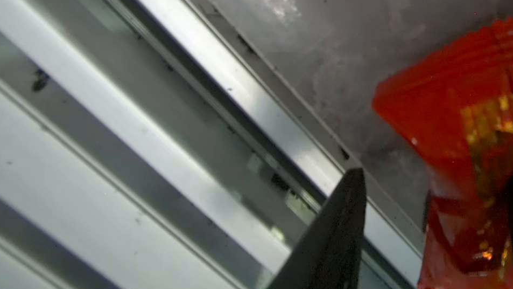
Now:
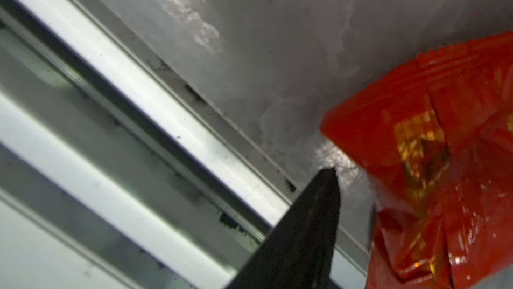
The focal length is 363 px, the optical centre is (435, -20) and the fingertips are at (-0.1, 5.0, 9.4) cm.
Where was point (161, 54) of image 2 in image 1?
out of view
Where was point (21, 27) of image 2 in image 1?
out of view
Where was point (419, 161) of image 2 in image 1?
[491, 155]
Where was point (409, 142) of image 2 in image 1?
[481, 132]
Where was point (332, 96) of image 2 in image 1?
[394, 59]
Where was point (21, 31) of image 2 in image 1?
out of view
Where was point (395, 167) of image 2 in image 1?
[461, 160]
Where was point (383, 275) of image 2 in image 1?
[440, 263]
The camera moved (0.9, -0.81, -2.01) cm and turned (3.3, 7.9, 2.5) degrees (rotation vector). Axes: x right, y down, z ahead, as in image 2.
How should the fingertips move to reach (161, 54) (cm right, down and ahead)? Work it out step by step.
In image 1: out of view, so can't triangulate
Depth by eye ~ 9.7 cm
Right of the camera ~ -7.3 cm
Down from the camera ~ 1.8 cm
From the fingertips = (right, down, depth) - fingertips = (-7.3, 1.8, 9.7) - (-0.1, 5.0, 9.4) = (-7.2, -3.2, 0.3) cm
Between the fingers? no
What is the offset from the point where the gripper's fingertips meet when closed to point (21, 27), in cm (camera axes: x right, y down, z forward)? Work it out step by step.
In image 1: out of view, so can't triangulate
Depth by eye ~ 10.1 cm
Right of the camera = (x - centre x) * depth / focal length = (21 - 435) * 10.1 / 363 = -11.5 cm
Down from the camera = (y - centre y) * depth / focal length = (27 - (-20)) * 10.1 / 363 = 1.3 cm
From the fingertips = (right, down, depth) - fingertips = (-11.5, 1.3, 10.1) - (-0.1, 5.0, 9.4) = (-11.4, -3.7, 0.7) cm
Between the fingers? no
